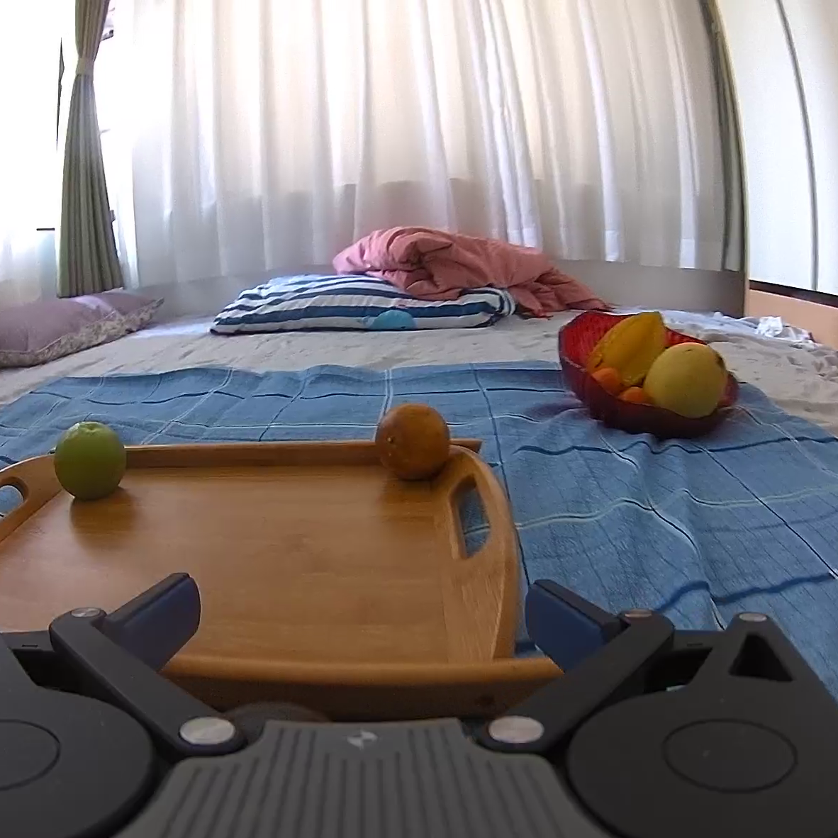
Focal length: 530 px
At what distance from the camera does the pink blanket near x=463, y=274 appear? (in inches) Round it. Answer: The pink blanket near x=463, y=274 sits about 45 inches away.
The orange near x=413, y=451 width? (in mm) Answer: I'd say 52 millimeters.
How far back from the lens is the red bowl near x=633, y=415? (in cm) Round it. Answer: The camera is 46 centimeters from the red bowl near x=633, y=415.
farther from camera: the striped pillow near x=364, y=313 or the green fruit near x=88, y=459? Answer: The striped pillow lies farther out.
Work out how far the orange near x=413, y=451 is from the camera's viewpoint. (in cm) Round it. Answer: It's 35 centimeters away.
